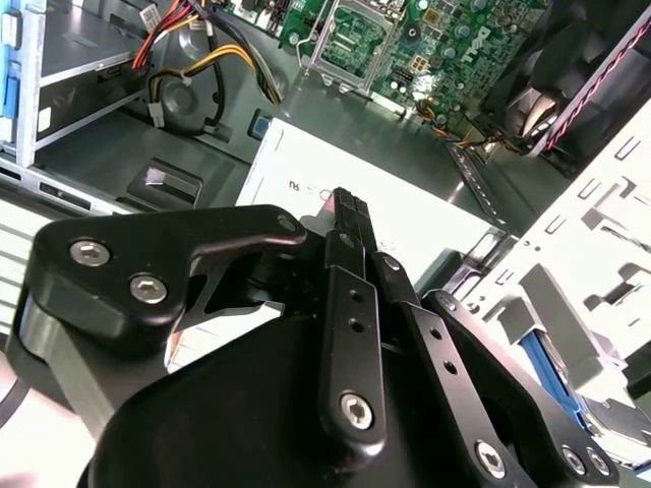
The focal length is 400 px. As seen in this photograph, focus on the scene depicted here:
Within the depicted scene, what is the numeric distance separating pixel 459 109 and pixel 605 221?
0.172 meters

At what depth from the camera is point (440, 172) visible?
254 mm

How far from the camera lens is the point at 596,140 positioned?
0.183 metres

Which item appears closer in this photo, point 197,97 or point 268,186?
point 268,186

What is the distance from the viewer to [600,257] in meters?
0.400

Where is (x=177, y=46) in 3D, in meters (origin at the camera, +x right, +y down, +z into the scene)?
(-0.115, -0.153, 0.313)

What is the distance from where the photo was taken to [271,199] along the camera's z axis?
216 millimetres

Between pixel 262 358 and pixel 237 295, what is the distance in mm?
38

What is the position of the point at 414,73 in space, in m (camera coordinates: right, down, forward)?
(0.069, -0.129, 0.306)

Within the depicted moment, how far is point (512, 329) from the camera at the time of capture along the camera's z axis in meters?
0.428

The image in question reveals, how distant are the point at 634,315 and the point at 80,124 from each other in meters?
0.538

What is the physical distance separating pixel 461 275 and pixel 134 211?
18.3 centimetres

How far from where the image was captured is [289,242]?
0.356 ft

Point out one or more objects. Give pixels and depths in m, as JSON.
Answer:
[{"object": "slim bright blue strip", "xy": [549, 378], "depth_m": 0.369}, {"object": "pale holder", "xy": [566, 323], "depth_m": 0.346}]

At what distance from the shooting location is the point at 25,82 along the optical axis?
0.183 meters

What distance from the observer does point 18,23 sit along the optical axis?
17.1 centimetres

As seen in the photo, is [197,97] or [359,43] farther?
[197,97]

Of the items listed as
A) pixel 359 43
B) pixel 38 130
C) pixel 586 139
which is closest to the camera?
pixel 586 139
